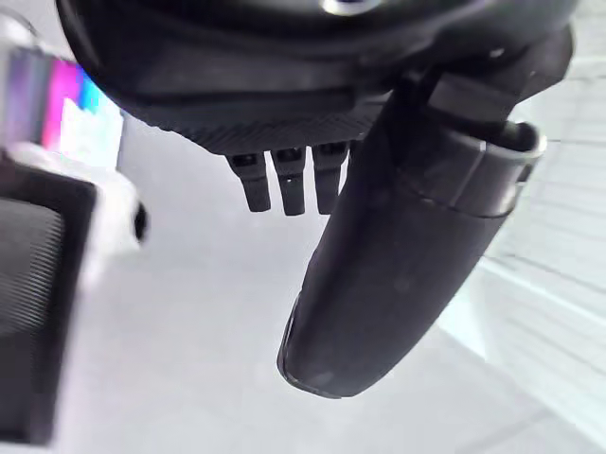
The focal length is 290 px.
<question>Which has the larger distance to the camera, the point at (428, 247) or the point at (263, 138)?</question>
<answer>point at (263, 138)</answer>
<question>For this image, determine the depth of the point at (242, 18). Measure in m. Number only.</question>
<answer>0.047</answer>
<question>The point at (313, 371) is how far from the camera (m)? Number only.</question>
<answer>0.081</answer>
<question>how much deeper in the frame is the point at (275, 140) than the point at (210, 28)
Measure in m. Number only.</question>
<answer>0.045</answer>
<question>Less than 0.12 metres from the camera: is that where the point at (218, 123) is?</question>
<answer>yes</answer>
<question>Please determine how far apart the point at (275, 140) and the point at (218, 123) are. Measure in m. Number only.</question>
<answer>0.025</answer>
